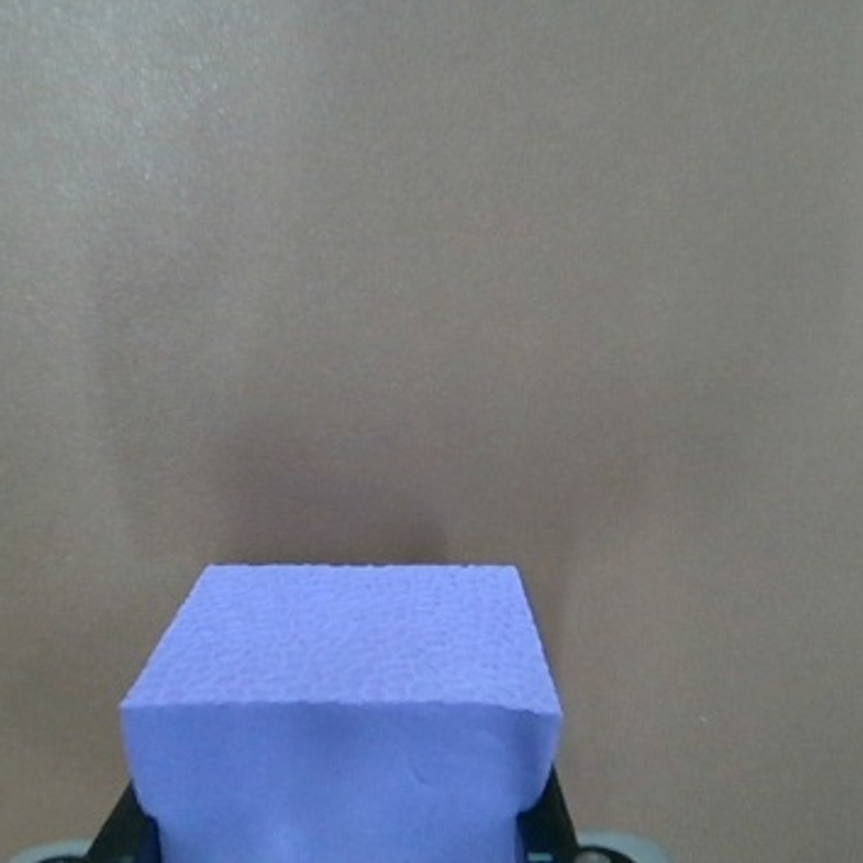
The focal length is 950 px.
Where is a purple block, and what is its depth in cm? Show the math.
Position in the image: (342, 727)
Opposite edges: (137, 793), (537, 793)
Size in pixels = 537 − 137 = 400 px
Actual size ≈ 5.5 cm
Distance = focal length × actual size ÷ size in pixels = 950 × 5.5 ÷ 400 = 13.1 cm
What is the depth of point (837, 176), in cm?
18.6
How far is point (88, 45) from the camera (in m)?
0.17
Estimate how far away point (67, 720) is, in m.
0.19
